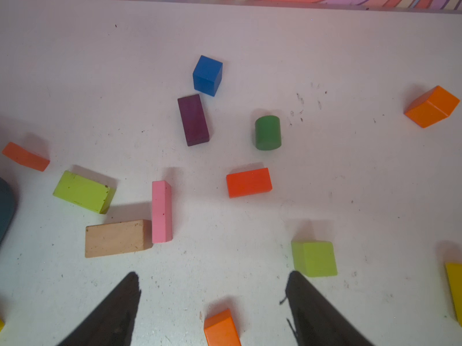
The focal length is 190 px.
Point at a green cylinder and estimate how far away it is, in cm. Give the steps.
Location: (268, 132)
Edge pixels: (254, 133), (280, 132)
Size in pixels = sqrt((280 - 254)^2 + (133 - 132)^2) = 26 px
Physical size ≈ 3.0 cm
Distance = focal length * physical size / size in pixels = 190 * 3.0 / 26 = 21.9 cm
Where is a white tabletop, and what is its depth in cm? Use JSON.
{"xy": [364, 180], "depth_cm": 24.3}
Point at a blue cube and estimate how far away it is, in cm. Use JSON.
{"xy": [207, 75], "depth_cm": 24.6}
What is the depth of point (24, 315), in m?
0.21
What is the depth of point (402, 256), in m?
0.22
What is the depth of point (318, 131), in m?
0.26
